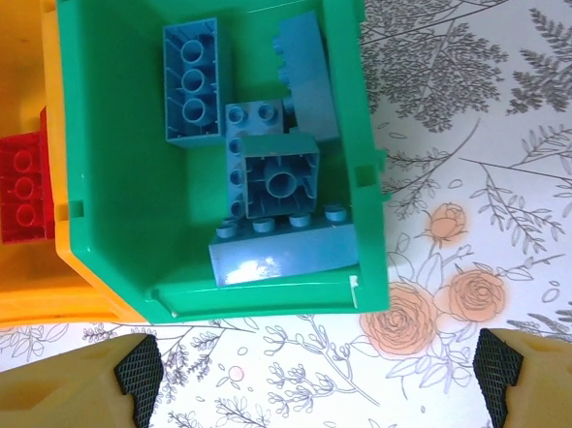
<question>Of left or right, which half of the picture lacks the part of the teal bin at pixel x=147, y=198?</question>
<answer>Right</answer>
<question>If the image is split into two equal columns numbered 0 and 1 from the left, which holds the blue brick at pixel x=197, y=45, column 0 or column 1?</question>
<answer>Column 0</answer>
